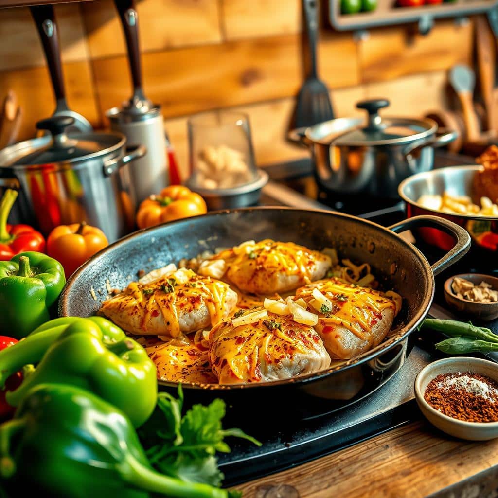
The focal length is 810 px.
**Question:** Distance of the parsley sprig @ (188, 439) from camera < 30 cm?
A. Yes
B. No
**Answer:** B.

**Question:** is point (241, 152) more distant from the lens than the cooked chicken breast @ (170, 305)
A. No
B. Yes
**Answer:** B.

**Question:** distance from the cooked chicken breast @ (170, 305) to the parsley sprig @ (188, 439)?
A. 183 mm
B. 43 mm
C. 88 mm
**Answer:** A.

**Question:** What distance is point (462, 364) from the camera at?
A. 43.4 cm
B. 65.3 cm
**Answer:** B.

